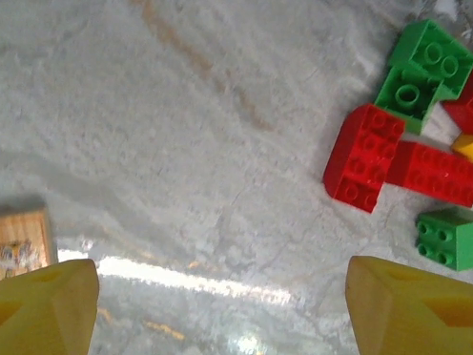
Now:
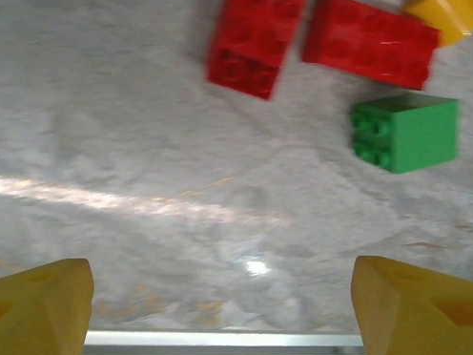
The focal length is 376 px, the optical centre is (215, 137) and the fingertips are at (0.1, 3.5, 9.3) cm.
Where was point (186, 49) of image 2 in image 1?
[310, 171]
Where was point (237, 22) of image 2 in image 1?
[355, 160]
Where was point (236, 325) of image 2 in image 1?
out of view
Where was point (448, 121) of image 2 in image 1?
out of view
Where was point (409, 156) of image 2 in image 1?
[466, 259]
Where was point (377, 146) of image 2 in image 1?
[439, 248]
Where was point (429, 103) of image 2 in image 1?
out of view
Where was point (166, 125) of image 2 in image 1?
[292, 225]
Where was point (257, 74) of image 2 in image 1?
[366, 195]
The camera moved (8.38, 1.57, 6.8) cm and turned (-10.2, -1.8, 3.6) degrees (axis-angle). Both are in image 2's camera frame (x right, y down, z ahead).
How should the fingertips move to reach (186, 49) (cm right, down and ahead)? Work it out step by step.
Same point in image 1: (310, 171)
Lens distortion: small
Corrected for the turn = (310, 171) rotated by (10.2, 1.8, -3.6) degrees = (323, 97)
Parallax in x = 323 - 186 = 137 px
Pixels from centre = 323 - 215 = 108 px
Depth = (focal length × move right - pixels from centre × move ahead) / parallax = (376 × 8.38 - 108 × 6.8) / 137 = (3150.88 - 734.4) / 137 = 2416.48 / 137 = 17.6 cm
Right of the camera = (x - centre x) × depth / focal length = (186 - 215) × 17.6 / 376 = -1.4 cm
Down from the camera = (y - centre y) × depth / focal length = (49 - 137) × 17.6 / 376 = -4.1 cm
From the fingertips = (right, down, depth) - fingertips = (-1.4, -4.1, 17.6) - (0.1, 3.5, 9.3) = (-1.5, -7.6, 8.3) cm
Between the fingers? no
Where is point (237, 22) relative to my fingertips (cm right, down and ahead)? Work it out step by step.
Same point in image 1: (355, 160)
Lens distortion: small
Corrected for the turn = (355, 160) rotated by (10.2, 1.8, -3.6) degrees = (369, 83)
Parallax in x = 369 - 237 = 132 px
Pixels from centre = 369 - 215 = 154 px
Depth = (focal length × move right - pixels from centre × move ahead) / parallax = (376 × 8.38 - 154 × 6.8) / 132 = (3150.88 - 1047.2) / 132 = 2103.68 / 132 = 15.9 cm
Right of the camera = (x - centre x) × depth / focal length = (237 - 215) × 15.9 / 376 = 0.9 cm
Down from the camera = (y - centre y) × depth / focal length = (22 - 137) × 15.9 / 376 = -4.9 cm
From the fingertips = (right, down, depth) - fingertips = (0.9, -4.9, 15.9) - (0.1, 3.5, 9.3) = (0.8, -8.4, 6.6) cm
Between the fingers? no
